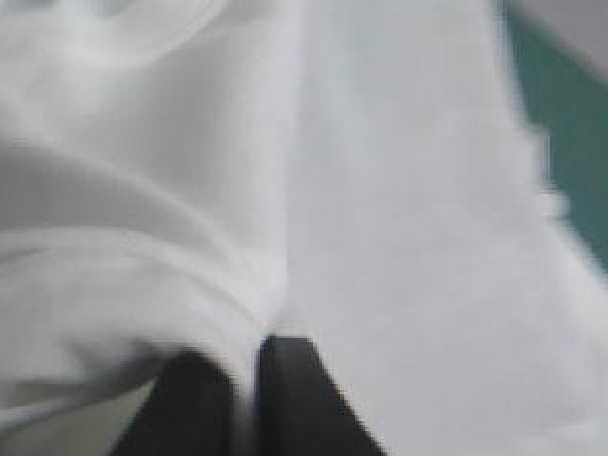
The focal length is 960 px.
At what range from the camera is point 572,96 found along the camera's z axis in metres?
0.694

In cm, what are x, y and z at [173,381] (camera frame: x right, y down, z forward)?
(-1.4, 1.7, 10.5)

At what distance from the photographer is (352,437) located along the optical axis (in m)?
0.095

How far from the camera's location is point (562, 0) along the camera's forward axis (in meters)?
0.729

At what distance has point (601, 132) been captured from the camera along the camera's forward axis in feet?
2.252

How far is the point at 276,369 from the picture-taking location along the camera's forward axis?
0.354 ft

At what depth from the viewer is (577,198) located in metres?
0.649

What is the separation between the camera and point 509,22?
0.711 m

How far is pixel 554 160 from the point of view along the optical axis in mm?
657

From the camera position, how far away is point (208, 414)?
0.099m
